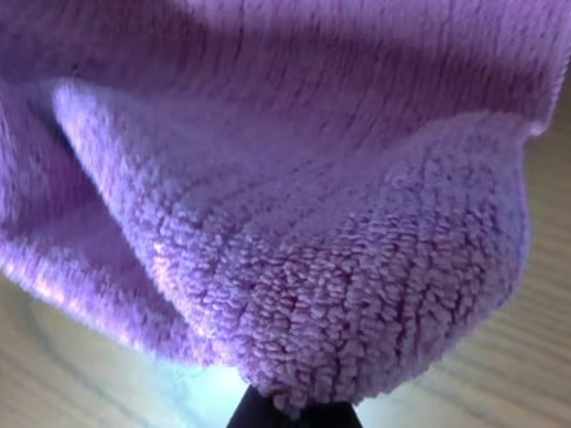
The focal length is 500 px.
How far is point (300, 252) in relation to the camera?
0.092 m

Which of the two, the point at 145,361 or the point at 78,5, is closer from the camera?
the point at 78,5

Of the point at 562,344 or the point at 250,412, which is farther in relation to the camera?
the point at 562,344

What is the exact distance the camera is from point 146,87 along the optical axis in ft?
0.604

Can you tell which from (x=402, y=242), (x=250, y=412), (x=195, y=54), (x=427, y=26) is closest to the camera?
(x=250, y=412)

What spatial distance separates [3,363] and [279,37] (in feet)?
0.783

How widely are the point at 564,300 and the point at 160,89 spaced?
16.4cm

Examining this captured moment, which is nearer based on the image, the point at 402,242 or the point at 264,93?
the point at 402,242

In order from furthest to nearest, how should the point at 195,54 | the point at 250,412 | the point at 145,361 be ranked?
the point at 145,361 > the point at 195,54 > the point at 250,412

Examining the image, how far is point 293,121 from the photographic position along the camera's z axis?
17.1cm

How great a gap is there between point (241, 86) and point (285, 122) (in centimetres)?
2.3

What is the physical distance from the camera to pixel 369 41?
0.166 m

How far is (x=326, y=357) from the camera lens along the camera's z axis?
0.079 m

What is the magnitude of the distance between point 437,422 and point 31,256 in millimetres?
164

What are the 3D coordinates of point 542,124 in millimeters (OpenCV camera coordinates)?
(82, -29, 156)

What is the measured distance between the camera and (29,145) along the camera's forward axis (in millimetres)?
146

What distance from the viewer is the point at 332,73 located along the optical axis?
6.76 inches

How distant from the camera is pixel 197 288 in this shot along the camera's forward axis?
0.306 feet

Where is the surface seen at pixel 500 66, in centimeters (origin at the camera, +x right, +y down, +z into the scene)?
(6.8, -4.7, 15.6)

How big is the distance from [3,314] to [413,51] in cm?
24.8

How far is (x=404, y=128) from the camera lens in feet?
0.540

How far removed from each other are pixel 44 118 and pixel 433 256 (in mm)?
121

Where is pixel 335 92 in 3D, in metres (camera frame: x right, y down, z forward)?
(0.018, -0.042, 0.172)
